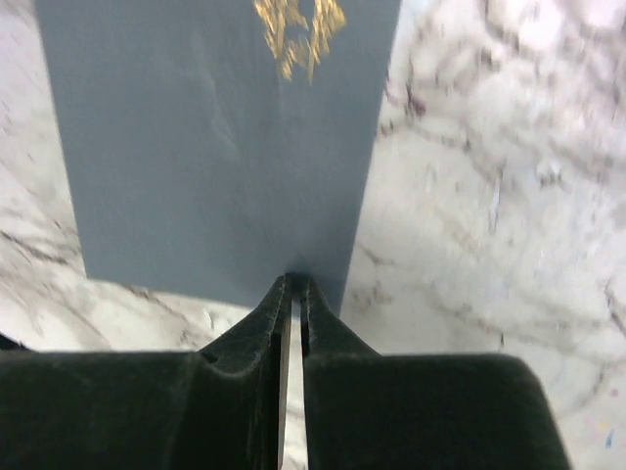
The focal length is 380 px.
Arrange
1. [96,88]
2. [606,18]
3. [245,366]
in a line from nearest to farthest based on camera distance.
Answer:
[245,366] → [606,18] → [96,88]

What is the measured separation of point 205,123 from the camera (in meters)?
0.127

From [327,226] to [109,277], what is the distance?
0.102m

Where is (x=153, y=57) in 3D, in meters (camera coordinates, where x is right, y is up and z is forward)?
(-0.051, 0.057, 0.120)

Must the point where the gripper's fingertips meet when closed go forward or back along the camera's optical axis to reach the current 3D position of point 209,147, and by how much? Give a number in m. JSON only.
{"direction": "back", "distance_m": 0.018}

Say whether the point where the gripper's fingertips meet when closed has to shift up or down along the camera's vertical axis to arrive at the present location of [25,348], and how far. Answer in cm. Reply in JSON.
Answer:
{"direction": "down", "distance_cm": 3.9}

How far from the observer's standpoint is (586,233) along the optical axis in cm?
12.5

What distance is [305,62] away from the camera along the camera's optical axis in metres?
0.113

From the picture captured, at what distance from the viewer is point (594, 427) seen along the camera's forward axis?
163 mm

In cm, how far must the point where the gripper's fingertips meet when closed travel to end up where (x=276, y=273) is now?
1.1

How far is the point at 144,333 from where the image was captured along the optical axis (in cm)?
18.1

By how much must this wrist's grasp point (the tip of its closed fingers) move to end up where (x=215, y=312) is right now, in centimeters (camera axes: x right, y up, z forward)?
(-3.8, -1.3, 1.8)

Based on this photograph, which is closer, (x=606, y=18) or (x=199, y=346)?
(x=606, y=18)

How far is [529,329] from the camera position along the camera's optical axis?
145 millimetres

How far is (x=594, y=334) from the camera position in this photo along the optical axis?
14.2 centimetres

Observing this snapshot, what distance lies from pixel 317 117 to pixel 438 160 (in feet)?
0.134

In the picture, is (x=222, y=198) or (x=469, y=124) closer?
(x=469, y=124)

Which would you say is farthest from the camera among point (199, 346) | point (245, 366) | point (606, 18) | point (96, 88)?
point (199, 346)

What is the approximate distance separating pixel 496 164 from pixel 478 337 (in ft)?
0.230

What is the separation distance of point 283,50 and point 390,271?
8.4 centimetres

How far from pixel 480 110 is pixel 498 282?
0.204 ft

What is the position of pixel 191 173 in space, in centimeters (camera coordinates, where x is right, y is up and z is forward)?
(-4.4, 2.3, 13.6)

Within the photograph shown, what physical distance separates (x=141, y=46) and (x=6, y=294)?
0.477ft

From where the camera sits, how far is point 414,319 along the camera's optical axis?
0.152 meters

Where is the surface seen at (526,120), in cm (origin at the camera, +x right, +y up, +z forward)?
(6.2, 3.5, 11.2)

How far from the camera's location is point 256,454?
0.214 ft
